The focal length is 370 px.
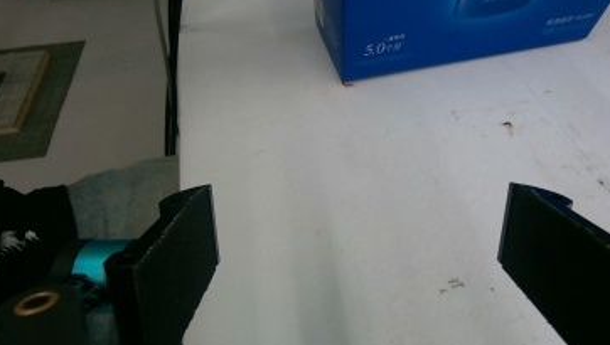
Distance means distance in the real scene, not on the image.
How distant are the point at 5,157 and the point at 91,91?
1.105ft

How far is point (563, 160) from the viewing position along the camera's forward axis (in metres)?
0.267

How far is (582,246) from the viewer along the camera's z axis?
0.230 feet

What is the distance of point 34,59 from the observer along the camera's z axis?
4.576ft

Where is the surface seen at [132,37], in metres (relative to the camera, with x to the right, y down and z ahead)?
(-0.695, -0.544, 1.512)

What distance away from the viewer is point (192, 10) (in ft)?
1.364

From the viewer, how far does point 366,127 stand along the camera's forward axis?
0.978 ft

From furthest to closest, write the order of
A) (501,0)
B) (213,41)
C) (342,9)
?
(213,41) → (501,0) → (342,9)

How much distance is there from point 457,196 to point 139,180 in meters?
0.335

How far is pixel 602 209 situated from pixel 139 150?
1164mm

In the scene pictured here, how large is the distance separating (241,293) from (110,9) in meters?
1.824

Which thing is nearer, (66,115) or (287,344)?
(287,344)

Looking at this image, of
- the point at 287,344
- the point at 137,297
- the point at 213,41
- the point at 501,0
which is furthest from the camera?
the point at 213,41

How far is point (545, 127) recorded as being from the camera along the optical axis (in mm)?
288

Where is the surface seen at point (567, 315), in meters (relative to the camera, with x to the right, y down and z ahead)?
(0.056, 0.031, 0.075)

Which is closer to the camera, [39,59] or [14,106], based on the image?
[14,106]

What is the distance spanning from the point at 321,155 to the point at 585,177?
7.67 inches

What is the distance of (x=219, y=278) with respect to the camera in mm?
232

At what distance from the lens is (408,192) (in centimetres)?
26.0

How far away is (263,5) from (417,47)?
0.629 feet

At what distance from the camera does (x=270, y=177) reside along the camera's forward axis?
0.275 meters

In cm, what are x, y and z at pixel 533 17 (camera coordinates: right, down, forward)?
(19.9, -13.5, 31.2)
